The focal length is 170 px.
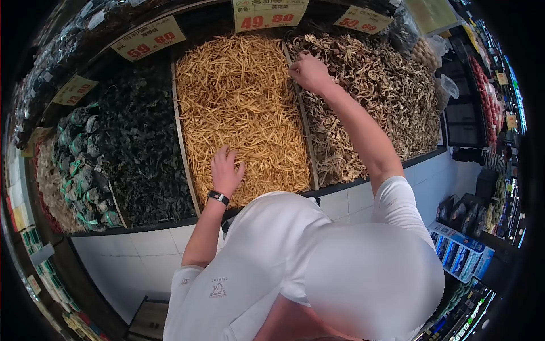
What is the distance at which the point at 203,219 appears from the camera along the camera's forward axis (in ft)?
1.488

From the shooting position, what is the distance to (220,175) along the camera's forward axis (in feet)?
1.686

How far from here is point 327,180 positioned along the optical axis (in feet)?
2.107

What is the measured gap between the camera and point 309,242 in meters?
0.261

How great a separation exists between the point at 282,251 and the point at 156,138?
0.493 metres

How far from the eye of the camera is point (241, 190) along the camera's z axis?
0.597 m

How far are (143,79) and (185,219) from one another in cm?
53.1

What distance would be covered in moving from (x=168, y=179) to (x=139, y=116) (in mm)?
243

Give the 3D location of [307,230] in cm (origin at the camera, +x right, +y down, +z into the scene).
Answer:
(7.7, 10.4, 30.6)

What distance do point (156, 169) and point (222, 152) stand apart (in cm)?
24.3

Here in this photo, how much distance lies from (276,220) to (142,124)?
500 mm

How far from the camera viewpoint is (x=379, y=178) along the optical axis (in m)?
0.303

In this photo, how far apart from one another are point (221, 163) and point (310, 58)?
395 mm

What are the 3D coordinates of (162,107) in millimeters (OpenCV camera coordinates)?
(-354, -231, 495)

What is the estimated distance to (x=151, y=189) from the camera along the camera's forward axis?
574 mm

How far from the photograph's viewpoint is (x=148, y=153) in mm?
470

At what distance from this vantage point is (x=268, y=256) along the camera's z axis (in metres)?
0.259

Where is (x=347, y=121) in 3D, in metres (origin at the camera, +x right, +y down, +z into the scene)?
(0.185, -0.120, 0.352)
